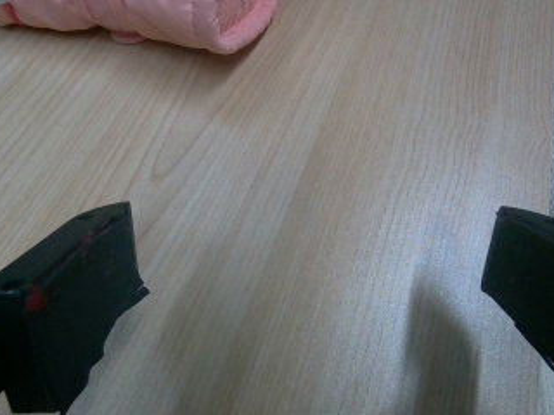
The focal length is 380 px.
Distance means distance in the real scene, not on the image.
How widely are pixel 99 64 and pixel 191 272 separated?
0.10 meters

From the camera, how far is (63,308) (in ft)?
0.21

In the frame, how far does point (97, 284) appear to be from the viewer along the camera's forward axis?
76 millimetres

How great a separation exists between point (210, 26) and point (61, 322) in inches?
4.26

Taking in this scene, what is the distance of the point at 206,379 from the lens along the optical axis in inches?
3.95

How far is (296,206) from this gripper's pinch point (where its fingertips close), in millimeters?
13

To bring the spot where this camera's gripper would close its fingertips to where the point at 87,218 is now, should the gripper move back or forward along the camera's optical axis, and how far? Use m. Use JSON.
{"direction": "back", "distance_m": 0.031}

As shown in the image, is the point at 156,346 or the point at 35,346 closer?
the point at 35,346

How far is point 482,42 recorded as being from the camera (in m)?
0.16

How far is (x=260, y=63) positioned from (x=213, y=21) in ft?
0.10

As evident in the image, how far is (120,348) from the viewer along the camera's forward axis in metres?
0.10

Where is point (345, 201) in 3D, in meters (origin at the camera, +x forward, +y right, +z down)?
(0.124, 0.023, -0.002)

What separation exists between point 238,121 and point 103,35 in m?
0.08

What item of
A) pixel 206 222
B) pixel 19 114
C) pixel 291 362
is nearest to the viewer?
pixel 291 362

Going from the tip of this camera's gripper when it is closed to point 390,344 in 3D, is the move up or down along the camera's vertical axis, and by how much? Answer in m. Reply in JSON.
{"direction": "down", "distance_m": 0.030}

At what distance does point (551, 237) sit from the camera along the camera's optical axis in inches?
2.84

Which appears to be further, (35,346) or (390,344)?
(390,344)

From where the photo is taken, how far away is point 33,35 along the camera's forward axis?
0.552ft

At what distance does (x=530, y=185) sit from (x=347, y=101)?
70 millimetres

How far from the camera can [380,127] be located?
0.14 meters

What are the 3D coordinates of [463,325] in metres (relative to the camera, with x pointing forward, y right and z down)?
(0.105, 0.052, 0.033)

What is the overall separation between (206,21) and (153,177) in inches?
2.27

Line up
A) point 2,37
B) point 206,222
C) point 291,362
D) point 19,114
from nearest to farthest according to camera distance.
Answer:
point 291,362
point 206,222
point 19,114
point 2,37

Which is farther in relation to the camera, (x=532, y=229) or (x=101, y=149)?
(x=101, y=149)

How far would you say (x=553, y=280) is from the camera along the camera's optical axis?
0.07 meters

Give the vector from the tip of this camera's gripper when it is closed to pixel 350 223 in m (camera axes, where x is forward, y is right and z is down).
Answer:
(0.007, 0.014, -0.002)

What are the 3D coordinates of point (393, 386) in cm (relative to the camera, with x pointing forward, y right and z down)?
(9.8, 3.1, 4.7)
